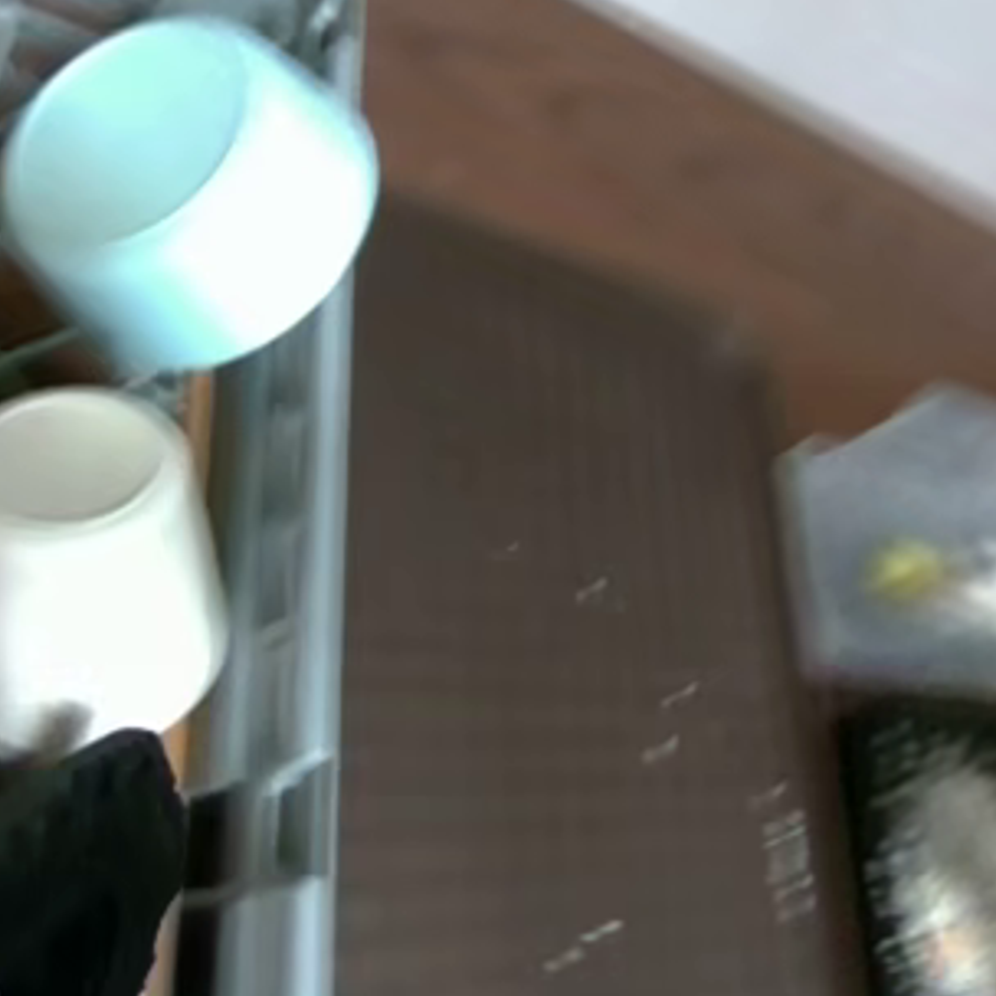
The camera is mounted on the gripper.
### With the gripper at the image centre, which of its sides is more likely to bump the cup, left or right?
left

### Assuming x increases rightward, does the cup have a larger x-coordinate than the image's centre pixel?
no

